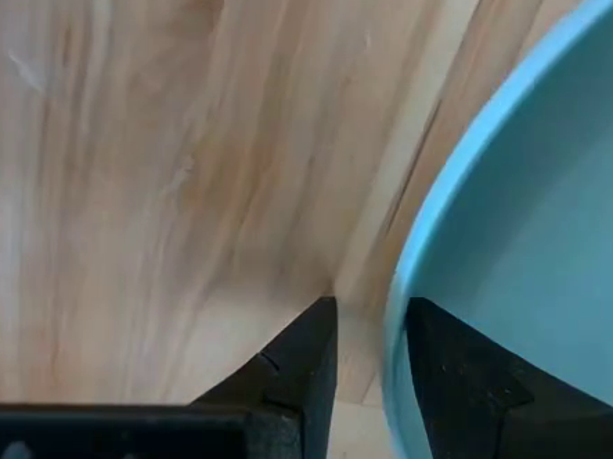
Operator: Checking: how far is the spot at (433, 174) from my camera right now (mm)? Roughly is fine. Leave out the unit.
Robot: 98
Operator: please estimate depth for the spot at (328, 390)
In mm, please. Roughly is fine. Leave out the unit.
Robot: 81
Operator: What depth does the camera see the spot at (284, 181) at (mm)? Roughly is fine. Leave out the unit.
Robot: 97
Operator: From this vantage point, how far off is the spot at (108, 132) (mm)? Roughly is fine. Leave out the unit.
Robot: 90
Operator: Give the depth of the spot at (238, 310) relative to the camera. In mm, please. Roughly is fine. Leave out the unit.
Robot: 109
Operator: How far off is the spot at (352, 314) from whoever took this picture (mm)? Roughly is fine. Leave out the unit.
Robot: 112
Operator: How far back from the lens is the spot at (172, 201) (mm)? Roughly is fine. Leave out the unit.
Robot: 97
